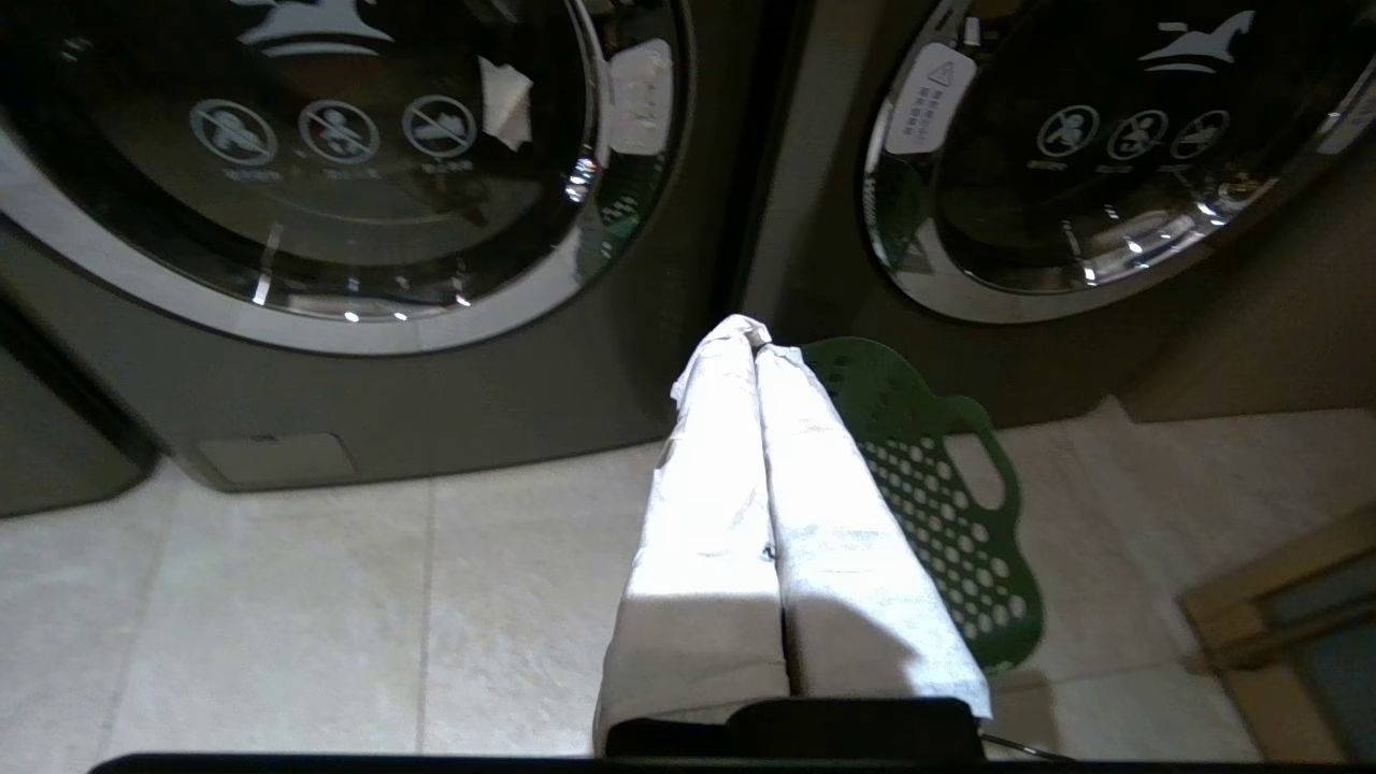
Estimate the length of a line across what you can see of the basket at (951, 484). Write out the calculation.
Physical span ≈ 35.4 cm
Endpoints: (868, 338), (1040, 639)
Apparent span = sqrt((1040 - 868)^2 + (639 - 338)^2) = 347 px
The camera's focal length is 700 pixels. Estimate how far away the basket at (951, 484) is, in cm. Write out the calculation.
Distance from the camera = focal length * physical span / apparent span = 700 * 35.4 / 347 = 71.4 cm
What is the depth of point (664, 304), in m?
0.791
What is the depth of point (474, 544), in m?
0.943
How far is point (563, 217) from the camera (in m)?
0.647
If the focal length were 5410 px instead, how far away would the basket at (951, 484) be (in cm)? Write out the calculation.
Distance from the camera = focal length * physical span / apparent span = 5410 * 35.4 / 347 = 551.9 cm
